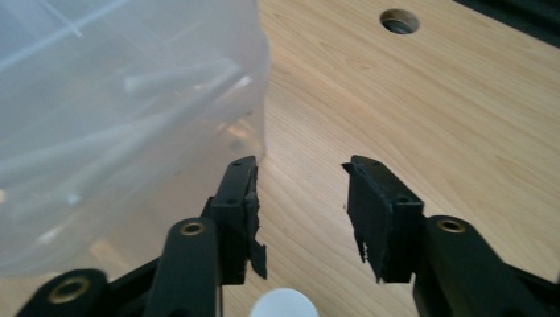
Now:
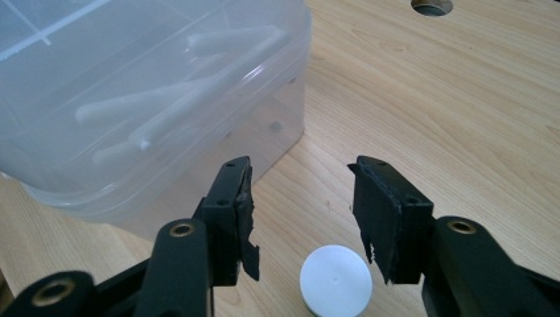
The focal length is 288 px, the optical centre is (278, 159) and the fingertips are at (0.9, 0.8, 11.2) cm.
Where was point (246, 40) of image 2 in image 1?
[194, 78]
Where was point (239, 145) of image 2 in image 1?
[193, 179]
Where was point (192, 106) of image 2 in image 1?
[132, 151]
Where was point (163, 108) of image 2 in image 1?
[96, 157]
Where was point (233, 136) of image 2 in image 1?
[183, 173]
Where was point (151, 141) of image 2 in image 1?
[82, 195]
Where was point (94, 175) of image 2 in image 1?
[14, 235]
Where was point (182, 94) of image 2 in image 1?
[120, 140]
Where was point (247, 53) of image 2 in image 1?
[196, 91]
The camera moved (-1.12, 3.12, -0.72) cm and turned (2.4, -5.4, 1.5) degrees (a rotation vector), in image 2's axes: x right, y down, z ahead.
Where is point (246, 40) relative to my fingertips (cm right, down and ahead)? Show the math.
In image 1: (194, 78)
Lens distortion: small
Corrected for the turn = (194, 78) rotated by (-2.4, 5.4, -1.5) degrees = (222, 94)
Disparity in y = 94 − 40 = 54 px
Pixels from centre = 94 − 159 = -65 px
Depth = (focal length × move down − pixels from centre × move ahead) ÷ disparity = (288 × 3.12 − (-65) × (-0.72)) ÷ 54 = (898.56 − 46.8) ÷ 54 = 851.76 ÷ 54 = 15.8 cm
Right of the camera = (x − centre x) × depth ÷ focal length = (246 − 278) × 15.8 ÷ 288 = -1.8 cm
Down from the camera = (y − centre y) × depth ÷ focal length = (40 − 159) × 15.8 ÷ 288 = -6.5 cm
Offset = (right, down, depth) − fingertips = (-1.8, -6.5, 15.8) − (0.9, 0.8, 11.2) = (-2.7, -7.3, 4.6) cm
Between the fingers? no
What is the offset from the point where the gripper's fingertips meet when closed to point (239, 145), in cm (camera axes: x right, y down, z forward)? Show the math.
In image 1: (193, 179)
Lens distortion: small
Corrected for the turn = (193, 179) rotated by (-2.4, 5.4, -1.5) degrees = (222, 192)
Disparity in y = 192 − 145 = 47 px
Pixels from centre = 192 − 159 = 33 px
Depth = (focal length × move down − pixels from centre × move ahead) ÷ disparity = (288 × 3.12 − 33 × (-0.72)) ÷ 47 = (898.56 − (-23.76)) ÷ 47 = 922.32 ÷ 47 = 19.6 cm
Right of the camera = (x − centre x) × depth ÷ focal length = (239 − 278) × 19.6 ÷ 288 = -2.7 cm
Down from the camera = (y − centre y) × depth ÷ focal length = (145 − 159) × 19.6 ÷ 288 = -1.0 cm
Offset = (right, down, depth) − fingertips = (-2.7, -1.0, 19.6) − (0.9, 0.8, 11.2) = (-3.6, -1.8, 8.4) cm
Between the fingers? no
